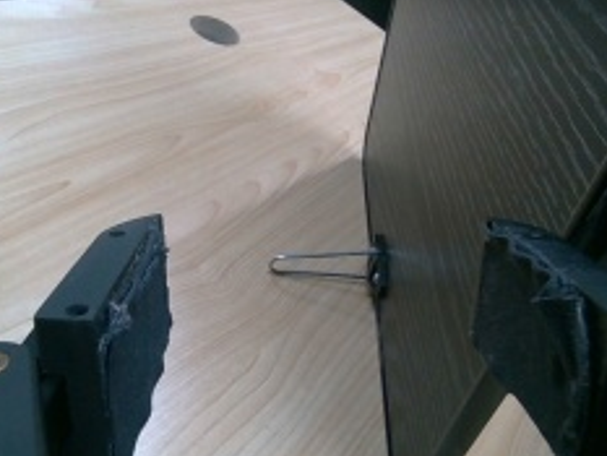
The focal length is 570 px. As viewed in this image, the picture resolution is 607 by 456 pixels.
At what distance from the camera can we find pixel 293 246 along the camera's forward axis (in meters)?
0.377

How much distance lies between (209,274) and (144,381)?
24.5 centimetres

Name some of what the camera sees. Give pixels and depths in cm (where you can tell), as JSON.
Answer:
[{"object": "wire clip", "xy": [326, 264]}, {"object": "board", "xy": [519, 105], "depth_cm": 19.3}]

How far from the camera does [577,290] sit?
81 mm

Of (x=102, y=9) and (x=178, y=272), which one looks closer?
(x=178, y=272)

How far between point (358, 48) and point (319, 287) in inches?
14.60

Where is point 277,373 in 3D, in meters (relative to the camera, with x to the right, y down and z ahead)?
(-0.014, 0.079, 0.302)

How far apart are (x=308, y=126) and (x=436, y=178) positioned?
23.1cm

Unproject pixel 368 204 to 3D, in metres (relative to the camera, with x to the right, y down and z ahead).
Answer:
(0.049, -0.017, 0.436)

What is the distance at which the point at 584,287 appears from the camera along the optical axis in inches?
3.16

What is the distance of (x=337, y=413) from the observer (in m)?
0.302

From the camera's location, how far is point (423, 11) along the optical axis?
0.323 metres

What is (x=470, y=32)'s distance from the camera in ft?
0.806

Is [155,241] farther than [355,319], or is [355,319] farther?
[355,319]

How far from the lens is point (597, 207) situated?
13.4 cm

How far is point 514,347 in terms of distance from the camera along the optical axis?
9.6 centimetres

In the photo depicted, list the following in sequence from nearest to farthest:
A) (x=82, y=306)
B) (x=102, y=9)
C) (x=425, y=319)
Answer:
(x=82, y=306) < (x=425, y=319) < (x=102, y=9)

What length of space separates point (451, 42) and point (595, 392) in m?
0.222
